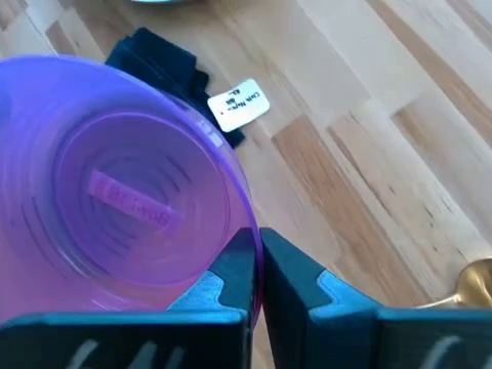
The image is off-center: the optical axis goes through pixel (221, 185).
Can you work out the 3D position of the white label relative to the camera? Please use x right, y down, z forward and give the numbers in cm.
Answer:
(1.1, -7.4, 30.7)
